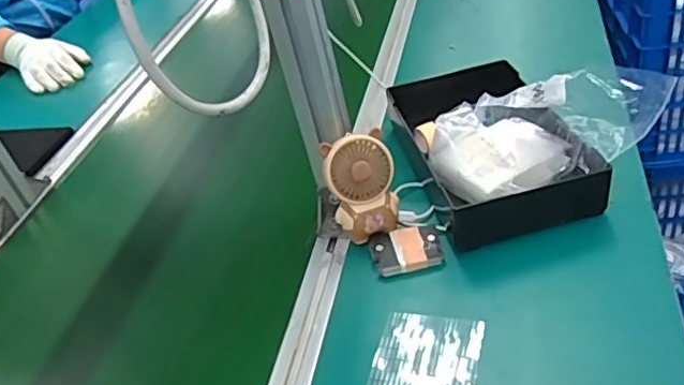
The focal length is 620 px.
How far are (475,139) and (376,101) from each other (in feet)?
0.793

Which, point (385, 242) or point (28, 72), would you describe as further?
point (28, 72)

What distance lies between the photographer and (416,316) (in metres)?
0.556

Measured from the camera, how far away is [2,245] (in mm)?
777

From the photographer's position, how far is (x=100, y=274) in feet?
2.352

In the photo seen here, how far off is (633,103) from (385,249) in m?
0.289

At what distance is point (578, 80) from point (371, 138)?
0.732ft

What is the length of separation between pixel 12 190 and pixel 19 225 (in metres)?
0.046

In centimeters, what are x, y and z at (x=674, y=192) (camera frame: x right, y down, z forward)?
(64.9, 0.0, 119.5)

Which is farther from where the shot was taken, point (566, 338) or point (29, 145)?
point (29, 145)

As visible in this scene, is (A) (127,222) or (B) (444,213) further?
(A) (127,222)

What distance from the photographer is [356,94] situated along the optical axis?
1299 millimetres

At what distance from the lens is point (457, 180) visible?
634 millimetres

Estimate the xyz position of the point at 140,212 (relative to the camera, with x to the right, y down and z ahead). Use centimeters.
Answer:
(-23.8, 2.4, 75.1)

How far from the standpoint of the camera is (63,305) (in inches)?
27.57

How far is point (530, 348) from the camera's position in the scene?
51.3 cm

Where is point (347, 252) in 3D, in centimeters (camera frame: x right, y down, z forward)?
(0.7, 6.1, 63.9)

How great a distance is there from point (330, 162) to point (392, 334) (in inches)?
6.88

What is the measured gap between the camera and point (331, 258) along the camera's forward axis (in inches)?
25.31

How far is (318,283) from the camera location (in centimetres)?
62.2

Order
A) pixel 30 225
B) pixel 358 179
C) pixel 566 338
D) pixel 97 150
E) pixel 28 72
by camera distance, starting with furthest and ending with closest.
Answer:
pixel 28 72 → pixel 97 150 → pixel 30 225 → pixel 358 179 → pixel 566 338

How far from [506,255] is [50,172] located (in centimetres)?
63.9

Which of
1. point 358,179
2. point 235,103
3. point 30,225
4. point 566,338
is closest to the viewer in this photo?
point 235,103
